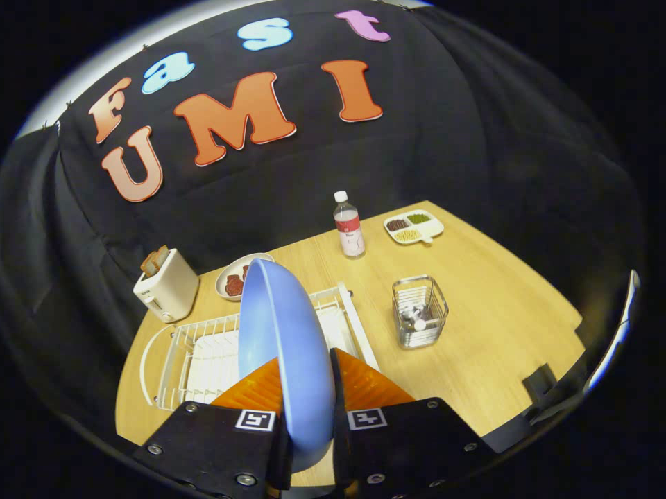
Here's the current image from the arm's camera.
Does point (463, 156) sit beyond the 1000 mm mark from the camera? no
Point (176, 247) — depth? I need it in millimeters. 742 mm
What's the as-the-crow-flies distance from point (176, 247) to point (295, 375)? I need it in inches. 35.3 in
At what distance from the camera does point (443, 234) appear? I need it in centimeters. 56.4 cm
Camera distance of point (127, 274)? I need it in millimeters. 652 mm
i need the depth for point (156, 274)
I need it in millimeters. 458 mm
